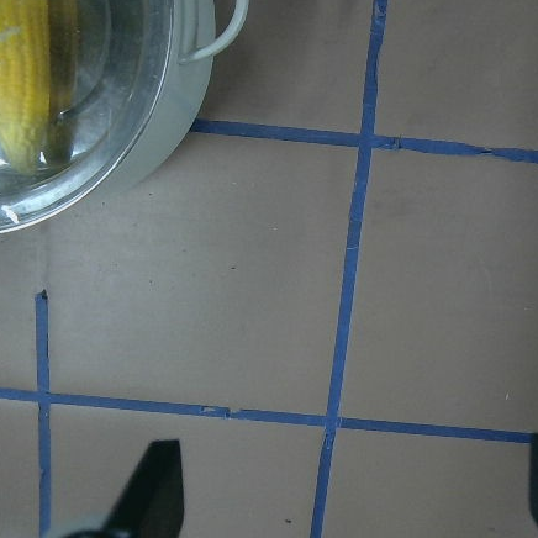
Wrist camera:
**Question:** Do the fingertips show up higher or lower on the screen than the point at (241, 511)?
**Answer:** Higher.

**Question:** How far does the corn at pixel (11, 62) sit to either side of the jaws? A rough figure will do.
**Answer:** 0.18 m left.

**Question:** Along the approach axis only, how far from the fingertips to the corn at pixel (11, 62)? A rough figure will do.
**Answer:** About 0.19 m.

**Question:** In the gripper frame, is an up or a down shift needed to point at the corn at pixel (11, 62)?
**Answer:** Up.

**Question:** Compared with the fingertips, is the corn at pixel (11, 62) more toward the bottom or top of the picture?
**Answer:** Top.

